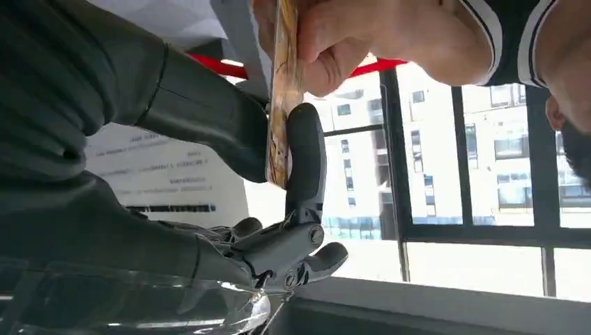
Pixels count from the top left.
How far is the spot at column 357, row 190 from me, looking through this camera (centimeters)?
Estimated at 357.7 cm.

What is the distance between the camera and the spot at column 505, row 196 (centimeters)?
Roughly 283.3 cm from the viewpoint.

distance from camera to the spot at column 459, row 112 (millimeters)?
Around 2919 mm.

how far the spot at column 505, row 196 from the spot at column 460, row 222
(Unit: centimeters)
About 47.5 cm, straight-line.

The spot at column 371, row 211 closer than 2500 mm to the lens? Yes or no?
No.

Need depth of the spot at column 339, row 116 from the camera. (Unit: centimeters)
The spot at column 339, row 116 sits about 359.9 cm away.

